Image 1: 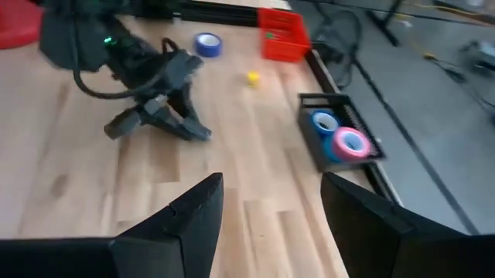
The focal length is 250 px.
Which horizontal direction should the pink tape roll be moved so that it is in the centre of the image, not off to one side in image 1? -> left
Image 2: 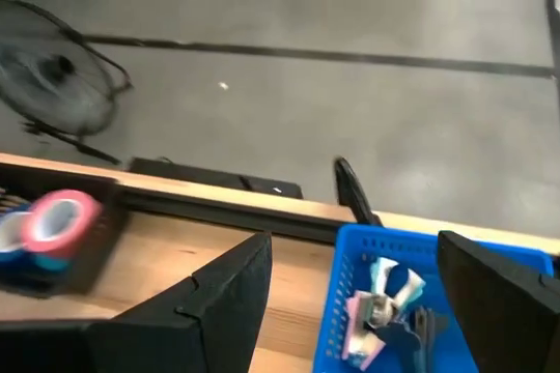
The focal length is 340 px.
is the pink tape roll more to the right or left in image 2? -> left
